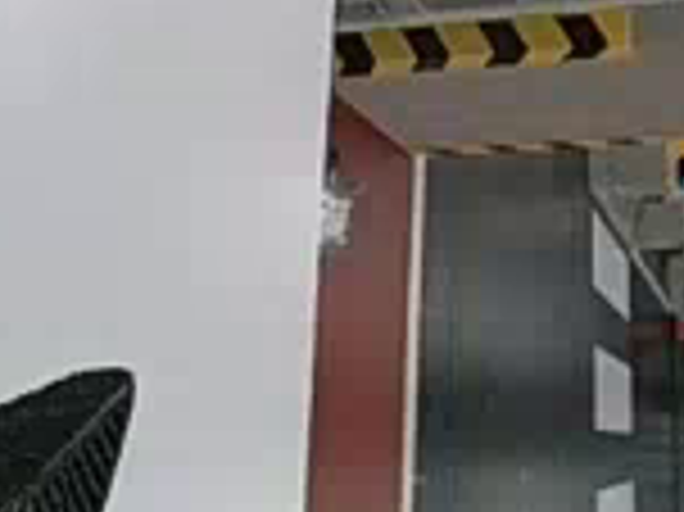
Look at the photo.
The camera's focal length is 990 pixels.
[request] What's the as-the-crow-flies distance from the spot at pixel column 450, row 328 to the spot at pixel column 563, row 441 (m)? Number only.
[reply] 2.04
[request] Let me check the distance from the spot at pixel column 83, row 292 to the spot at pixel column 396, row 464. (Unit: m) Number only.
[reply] 2.68
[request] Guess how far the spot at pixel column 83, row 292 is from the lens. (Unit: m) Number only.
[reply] 0.36
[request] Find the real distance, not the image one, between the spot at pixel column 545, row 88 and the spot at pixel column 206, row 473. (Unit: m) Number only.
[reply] 2.15
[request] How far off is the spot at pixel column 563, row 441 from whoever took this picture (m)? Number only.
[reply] 5.23
